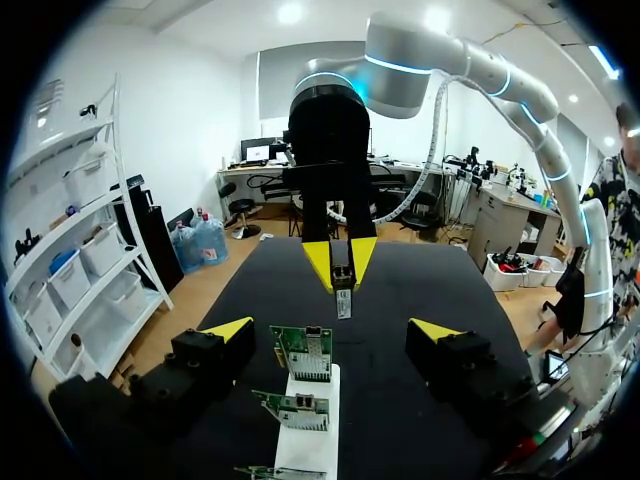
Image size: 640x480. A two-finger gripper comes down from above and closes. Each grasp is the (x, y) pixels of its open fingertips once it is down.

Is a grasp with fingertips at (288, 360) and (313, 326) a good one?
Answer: Yes

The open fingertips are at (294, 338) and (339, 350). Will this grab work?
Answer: No

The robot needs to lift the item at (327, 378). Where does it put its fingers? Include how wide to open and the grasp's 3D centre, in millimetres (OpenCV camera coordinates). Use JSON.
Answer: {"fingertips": [[267, 337], [338, 349]], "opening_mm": 81, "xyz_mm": [-31, 110, 213]}

